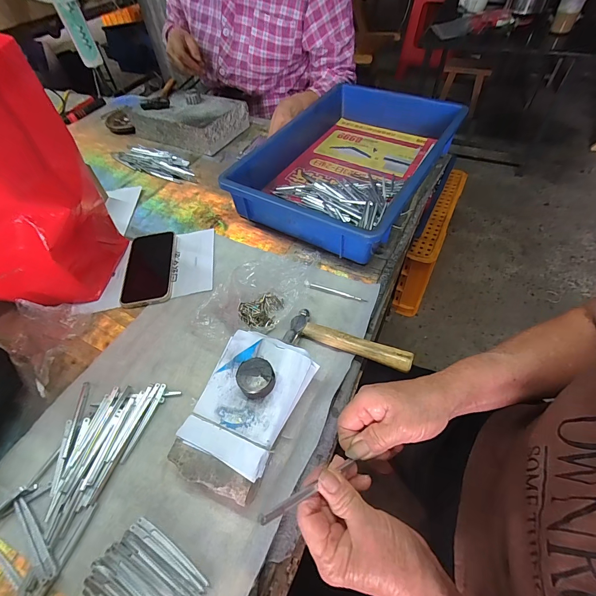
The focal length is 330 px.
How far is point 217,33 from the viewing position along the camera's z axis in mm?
727

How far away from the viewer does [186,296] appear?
18.87 inches

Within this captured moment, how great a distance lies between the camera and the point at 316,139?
2.331ft

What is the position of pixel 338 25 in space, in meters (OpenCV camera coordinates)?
(0.086, -0.576, 0.689)

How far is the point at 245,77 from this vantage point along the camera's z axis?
766 millimetres

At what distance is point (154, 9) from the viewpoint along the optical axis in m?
1.220

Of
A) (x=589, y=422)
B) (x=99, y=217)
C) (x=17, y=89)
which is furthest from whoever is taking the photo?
(x=99, y=217)

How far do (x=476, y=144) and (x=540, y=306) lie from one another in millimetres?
759

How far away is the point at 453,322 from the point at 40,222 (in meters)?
1.040

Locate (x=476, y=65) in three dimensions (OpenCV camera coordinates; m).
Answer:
(0.811, -1.055, 1.481)

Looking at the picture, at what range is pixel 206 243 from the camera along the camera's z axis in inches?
21.33

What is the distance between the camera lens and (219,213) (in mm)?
593

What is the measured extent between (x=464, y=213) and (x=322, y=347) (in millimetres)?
1134

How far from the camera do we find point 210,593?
0.922 ft

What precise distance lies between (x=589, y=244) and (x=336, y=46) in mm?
1062

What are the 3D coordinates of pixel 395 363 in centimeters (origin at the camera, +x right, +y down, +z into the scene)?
(11.3, 7.6, 37.8)

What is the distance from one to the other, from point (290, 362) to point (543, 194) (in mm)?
1396

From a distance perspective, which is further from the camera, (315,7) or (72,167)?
(315,7)

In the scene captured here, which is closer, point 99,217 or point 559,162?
point 99,217

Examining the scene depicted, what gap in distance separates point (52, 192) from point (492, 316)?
1109 mm

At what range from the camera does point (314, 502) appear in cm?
25.3

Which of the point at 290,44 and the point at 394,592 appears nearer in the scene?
the point at 394,592

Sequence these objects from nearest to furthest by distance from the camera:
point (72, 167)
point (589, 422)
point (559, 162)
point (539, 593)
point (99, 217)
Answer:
point (539, 593)
point (589, 422)
point (72, 167)
point (99, 217)
point (559, 162)
